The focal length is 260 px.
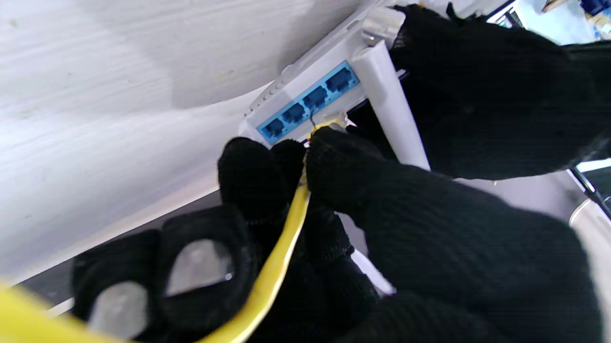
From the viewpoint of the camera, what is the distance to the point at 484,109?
0.111 m

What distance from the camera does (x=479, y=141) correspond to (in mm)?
124

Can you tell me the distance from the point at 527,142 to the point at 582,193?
99.6 centimetres

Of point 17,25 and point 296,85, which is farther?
point 296,85

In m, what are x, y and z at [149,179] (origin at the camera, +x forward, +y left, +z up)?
(0.284, 0.166, -0.008)

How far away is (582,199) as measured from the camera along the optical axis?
75.6cm

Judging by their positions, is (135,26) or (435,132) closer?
(135,26)

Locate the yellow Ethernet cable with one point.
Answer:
(286,233)

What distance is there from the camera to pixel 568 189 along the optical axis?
74.9 centimetres

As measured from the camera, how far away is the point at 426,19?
10.3 cm

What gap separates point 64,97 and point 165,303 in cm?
13.3

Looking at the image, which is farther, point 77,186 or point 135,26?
point 77,186

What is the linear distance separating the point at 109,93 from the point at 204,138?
0.424 ft

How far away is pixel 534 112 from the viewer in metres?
0.101

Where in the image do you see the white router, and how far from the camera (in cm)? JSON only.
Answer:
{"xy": [329, 62], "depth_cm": 13.0}

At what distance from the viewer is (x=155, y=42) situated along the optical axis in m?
0.132

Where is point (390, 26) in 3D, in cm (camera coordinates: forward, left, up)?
(10.7, -3.7, 6.0)

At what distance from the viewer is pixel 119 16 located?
0.110 m

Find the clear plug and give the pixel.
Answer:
(329,120)

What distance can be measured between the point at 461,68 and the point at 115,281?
0.129 m
